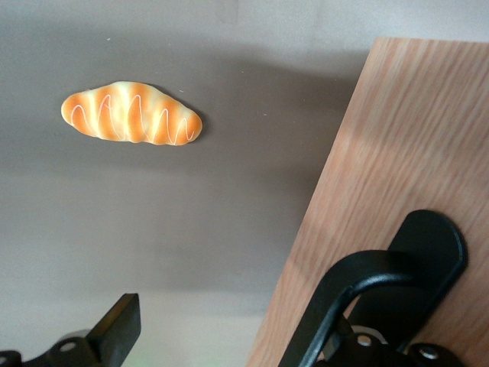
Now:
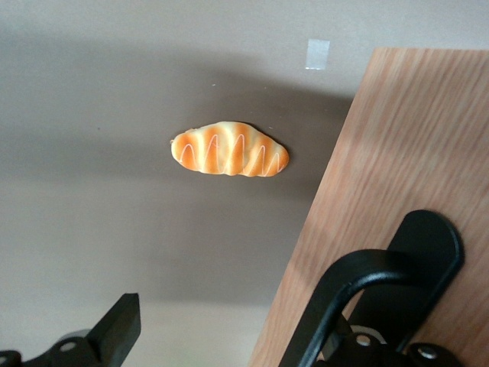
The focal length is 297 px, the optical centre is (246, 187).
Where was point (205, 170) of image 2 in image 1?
[102, 135]
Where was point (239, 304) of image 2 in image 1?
[169, 286]
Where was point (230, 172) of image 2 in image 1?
[131, 138]
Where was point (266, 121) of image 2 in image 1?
[175, 83]
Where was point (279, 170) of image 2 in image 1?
[189, 137]
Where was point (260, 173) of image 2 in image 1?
[168, 141]
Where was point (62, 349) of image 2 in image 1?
on the gripper
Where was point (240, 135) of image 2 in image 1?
[136, 96]
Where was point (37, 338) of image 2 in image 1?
out of view
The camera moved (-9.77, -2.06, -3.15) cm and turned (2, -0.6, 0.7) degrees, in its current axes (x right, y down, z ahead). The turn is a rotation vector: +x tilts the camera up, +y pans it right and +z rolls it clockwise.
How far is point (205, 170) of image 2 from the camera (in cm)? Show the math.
In image 1: (102, 135)
Lens distortion: small
Corrected for the turn = (102, 135) rotated by (-2, 0.6, -0.7) degrees = (106, 148)
Parallax in x = 106 − 205 = -99 px
Pixels from centre = 106 − 246 = -140 px
Depth = (focal length × move right − pixels from centre × move ahead) / parallax = (297 × (-9.77) − (-140) × (-3.15)) / (-99) = (-2901.69 − 441) / (-99) = -3342.69 / (-99) = 33.8 cm
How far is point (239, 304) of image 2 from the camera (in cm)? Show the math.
In image 1: (169, 286)
Lens distortion: small
Corrected for the turn = (169, 286) rotated by (-2, 0.6, -0.7) degrees = (173, 298)
Parallax in x = 173 − 239 = -66 px
Pixels from centre = 173 − 246 = -73 px
Depth = (focal length × move right − pixels from centre × move ahead) / parallax = (297 × (-9.77) − (-73) × (-3.15)) / (-66) = (-2901.69 − 229.95) / (-66) = -3131.64 / (-66) = 47.4 cm
